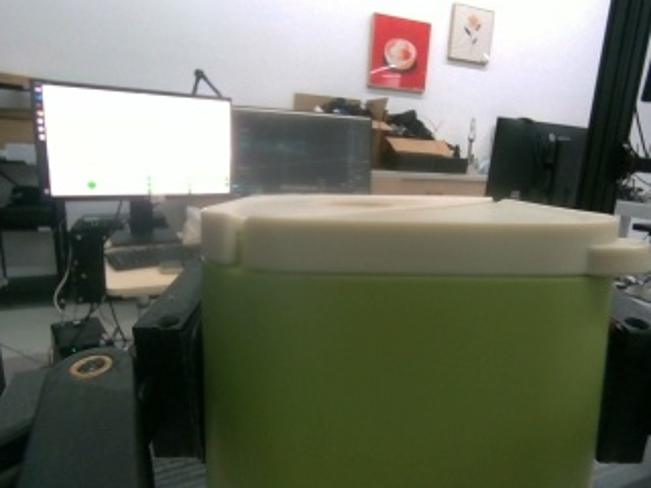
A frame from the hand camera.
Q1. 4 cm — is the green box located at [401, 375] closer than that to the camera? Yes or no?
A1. no

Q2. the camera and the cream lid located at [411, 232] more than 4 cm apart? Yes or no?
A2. yes

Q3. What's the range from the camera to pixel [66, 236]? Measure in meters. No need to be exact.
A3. 2.57 m

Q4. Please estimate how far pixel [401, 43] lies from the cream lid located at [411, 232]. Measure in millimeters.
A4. 3540 mm

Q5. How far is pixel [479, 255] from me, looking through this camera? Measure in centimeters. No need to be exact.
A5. 6 cm

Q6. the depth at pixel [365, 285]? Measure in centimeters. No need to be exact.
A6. 6 cm

